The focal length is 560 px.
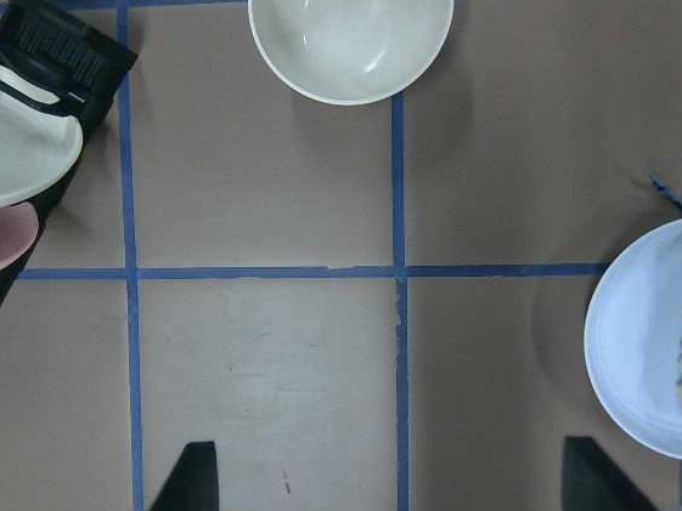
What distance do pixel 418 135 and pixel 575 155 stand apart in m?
0.132

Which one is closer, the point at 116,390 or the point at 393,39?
the point at 393,39

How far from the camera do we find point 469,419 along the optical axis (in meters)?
0.495

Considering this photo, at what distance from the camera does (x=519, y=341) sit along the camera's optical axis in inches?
19.18

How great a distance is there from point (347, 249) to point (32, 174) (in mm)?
257

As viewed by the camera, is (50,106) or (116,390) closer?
(50,106)

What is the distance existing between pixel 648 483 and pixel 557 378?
12.2 cm

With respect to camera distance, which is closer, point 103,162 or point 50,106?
point 50,106

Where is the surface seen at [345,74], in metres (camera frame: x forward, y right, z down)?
(0.468, 0.004, -0.151)

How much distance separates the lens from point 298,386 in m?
0.504

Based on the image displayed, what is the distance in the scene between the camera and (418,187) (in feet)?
1.587

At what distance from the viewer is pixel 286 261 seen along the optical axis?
0.497 metres

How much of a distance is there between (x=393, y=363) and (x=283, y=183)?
0.185 meters

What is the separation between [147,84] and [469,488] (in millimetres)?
455

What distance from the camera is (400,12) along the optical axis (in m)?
0.459

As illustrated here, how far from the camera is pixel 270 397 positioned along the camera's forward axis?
506 mm

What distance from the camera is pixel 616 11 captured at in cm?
46.1

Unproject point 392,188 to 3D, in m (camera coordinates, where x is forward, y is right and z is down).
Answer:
(0.486, 0.044, -0.058)

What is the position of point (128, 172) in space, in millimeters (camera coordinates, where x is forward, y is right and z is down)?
(502, -189, -74)

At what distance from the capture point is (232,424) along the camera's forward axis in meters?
0.510

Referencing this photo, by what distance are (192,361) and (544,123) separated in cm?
36.9
